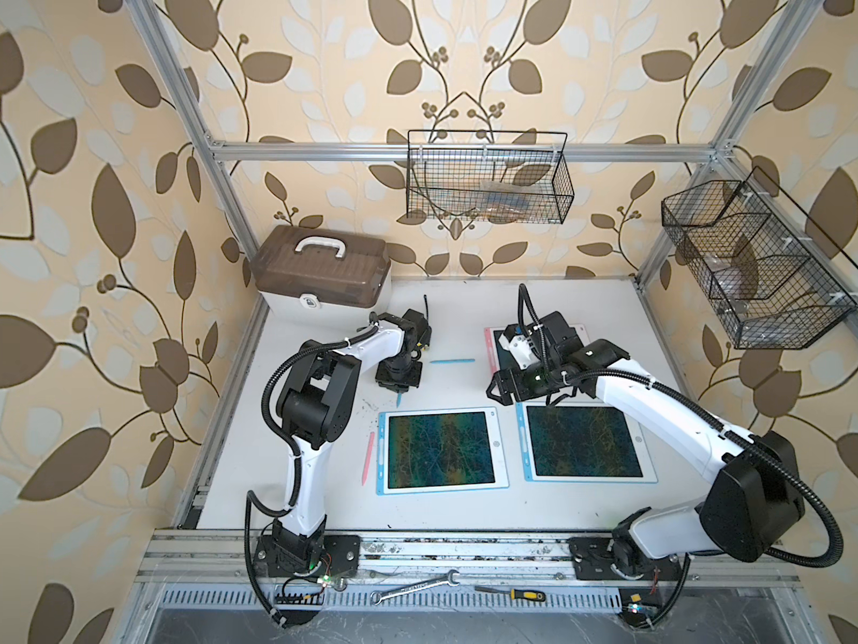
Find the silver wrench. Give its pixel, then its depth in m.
(418, 588), 0.723 m
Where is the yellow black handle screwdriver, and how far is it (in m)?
(515, 594), 0.712 m
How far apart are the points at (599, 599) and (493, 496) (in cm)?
25.1
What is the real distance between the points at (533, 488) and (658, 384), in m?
0.444
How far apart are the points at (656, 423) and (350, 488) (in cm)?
64.0
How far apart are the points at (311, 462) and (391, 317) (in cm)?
30.4
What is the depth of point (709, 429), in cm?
46.4
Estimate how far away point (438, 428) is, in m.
0.925
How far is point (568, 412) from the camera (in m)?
0.950
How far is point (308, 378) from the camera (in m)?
0.567
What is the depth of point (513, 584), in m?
0.734
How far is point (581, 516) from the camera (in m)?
0.814
